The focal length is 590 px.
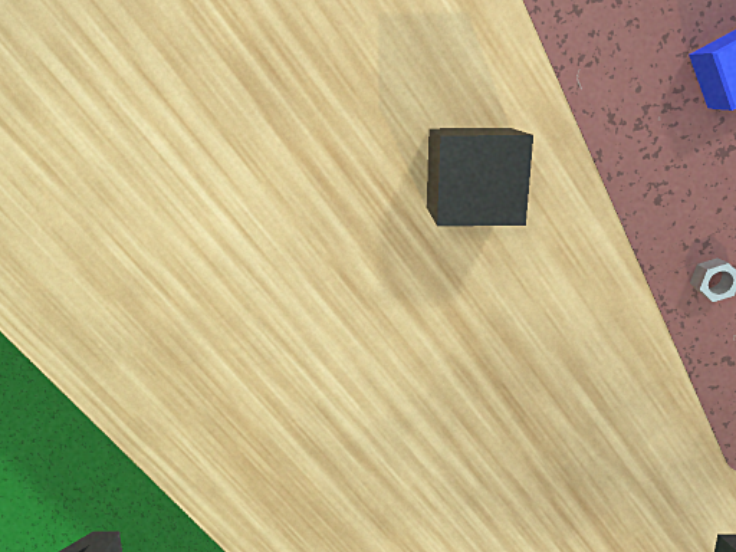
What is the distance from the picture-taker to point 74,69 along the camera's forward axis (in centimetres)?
23.9

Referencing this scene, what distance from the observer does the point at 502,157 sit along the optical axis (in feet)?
0.726

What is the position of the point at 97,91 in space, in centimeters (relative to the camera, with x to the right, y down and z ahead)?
(-11.3, -7.7, 24.2)

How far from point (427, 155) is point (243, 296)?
10.5cm

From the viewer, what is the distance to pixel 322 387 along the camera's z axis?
0.288m

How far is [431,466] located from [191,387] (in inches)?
5.02

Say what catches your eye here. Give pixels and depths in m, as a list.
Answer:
- nut (725, 283): 0.271 m
- cube (479, 176): 0.223 m

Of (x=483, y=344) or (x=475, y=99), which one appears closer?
(x=475, y=99)

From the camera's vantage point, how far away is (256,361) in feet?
0.929

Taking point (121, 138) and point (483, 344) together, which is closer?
point (121, 138)

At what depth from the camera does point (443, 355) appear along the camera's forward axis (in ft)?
0.934

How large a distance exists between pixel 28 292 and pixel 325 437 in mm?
157

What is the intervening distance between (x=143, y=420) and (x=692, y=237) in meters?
0.273

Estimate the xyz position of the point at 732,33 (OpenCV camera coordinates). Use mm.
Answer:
(143, -95, 237)

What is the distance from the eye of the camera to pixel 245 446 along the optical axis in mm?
298

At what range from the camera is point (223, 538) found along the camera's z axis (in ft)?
1.036

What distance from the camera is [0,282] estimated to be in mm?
267
